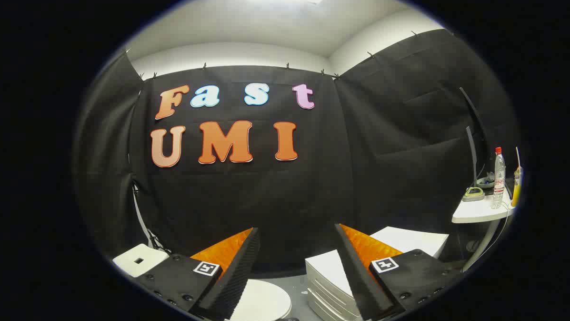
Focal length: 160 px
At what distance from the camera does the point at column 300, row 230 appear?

110.6 cm.

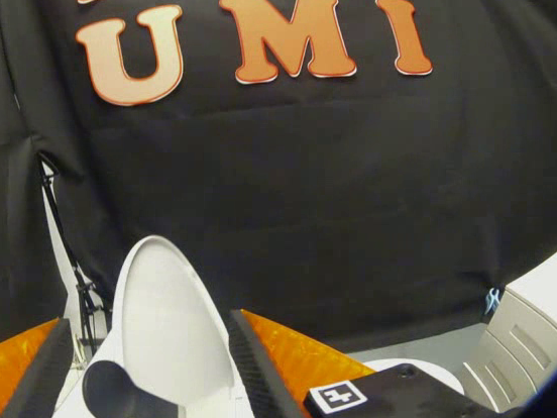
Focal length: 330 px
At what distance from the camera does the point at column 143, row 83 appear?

84.7 cm.

